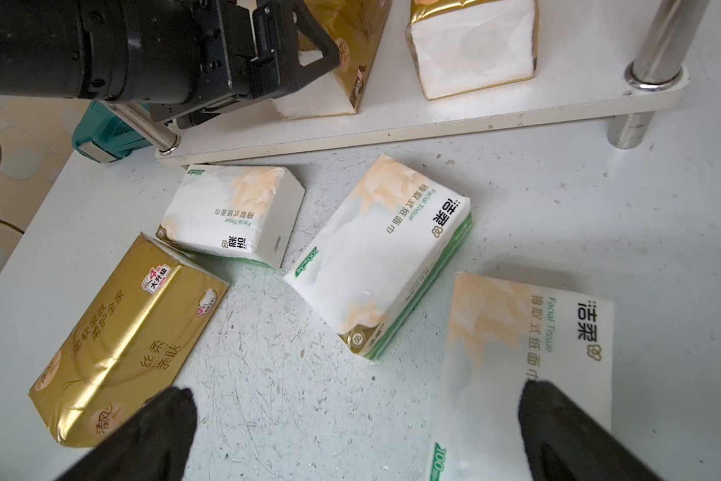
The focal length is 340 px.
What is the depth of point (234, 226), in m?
0.33
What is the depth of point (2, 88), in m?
0.15
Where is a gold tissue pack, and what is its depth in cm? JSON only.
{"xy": [120, 357], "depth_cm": 28.9}
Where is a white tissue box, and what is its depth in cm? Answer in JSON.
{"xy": [232, 212], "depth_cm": 33.9}
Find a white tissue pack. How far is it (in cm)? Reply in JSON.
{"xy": [522, 332], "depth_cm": 20.6}
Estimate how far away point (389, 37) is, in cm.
35.9
